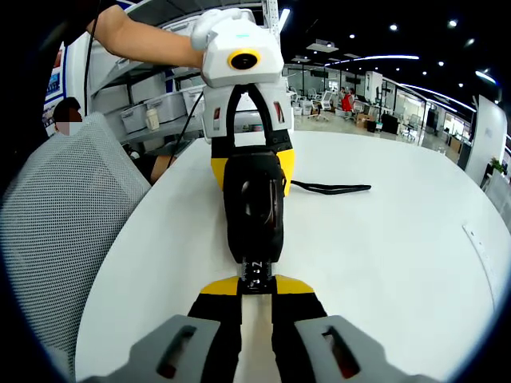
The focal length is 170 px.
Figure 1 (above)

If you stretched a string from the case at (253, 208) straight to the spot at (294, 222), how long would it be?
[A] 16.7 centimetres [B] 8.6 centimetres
[B] 8.6 centimetres
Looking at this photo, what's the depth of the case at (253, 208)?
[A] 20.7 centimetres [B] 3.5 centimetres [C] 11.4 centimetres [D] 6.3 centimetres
[C] 11.4 centimetres
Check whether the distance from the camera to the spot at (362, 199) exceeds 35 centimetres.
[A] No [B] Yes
[A] No
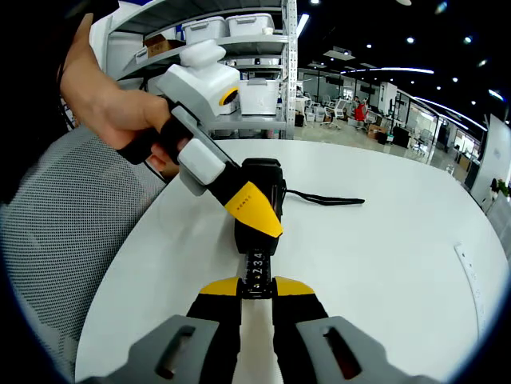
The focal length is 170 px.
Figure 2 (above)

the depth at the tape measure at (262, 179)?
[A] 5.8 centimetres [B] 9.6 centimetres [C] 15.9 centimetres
[C] 15.9 centimetres
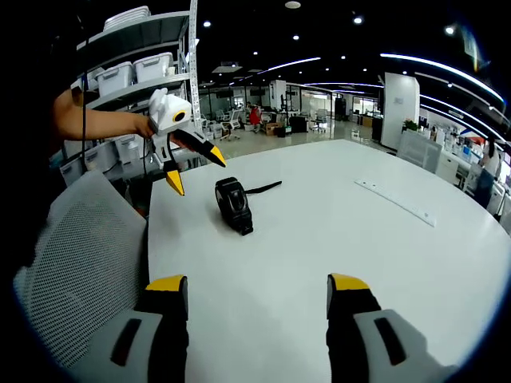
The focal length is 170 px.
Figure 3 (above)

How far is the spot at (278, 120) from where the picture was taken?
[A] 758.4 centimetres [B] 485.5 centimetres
[B] 485.5 centimetres
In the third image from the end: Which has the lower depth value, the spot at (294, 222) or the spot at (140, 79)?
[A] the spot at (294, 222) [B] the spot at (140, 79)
[A] the spot at (294, 222)
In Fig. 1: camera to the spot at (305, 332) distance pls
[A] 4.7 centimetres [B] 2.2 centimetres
[A] 4.7 centimetres
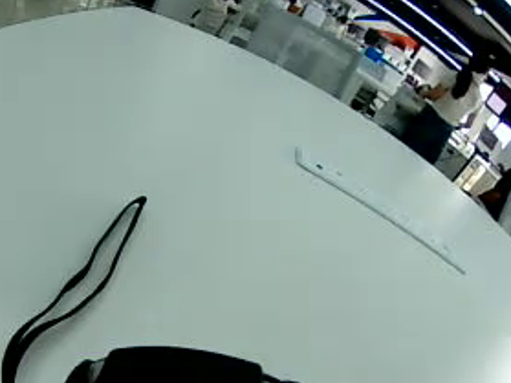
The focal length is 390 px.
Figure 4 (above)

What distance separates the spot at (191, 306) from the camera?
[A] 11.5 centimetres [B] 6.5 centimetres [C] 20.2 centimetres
[C] 20.2 centimetres
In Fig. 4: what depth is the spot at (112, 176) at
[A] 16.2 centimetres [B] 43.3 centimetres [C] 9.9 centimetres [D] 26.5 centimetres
[D] 26.5 centimetres
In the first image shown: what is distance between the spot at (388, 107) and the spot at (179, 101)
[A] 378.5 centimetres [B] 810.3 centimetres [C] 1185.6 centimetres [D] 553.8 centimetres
[D] 553.8 centimetres
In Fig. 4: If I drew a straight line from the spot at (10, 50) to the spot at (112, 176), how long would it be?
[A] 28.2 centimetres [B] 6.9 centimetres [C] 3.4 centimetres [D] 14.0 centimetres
[A] 28.2 centimetres
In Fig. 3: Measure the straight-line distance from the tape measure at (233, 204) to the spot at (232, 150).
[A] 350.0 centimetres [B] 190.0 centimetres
[A] 350.0 centimetres
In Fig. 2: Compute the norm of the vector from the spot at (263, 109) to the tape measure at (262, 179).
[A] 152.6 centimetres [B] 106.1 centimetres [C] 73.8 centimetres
[B] 106.1 centimetres
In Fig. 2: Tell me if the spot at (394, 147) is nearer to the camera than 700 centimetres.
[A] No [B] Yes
[B] Yes
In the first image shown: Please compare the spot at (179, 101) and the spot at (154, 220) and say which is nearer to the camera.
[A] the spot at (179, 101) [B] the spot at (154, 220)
[B] the spot at (154, 220)
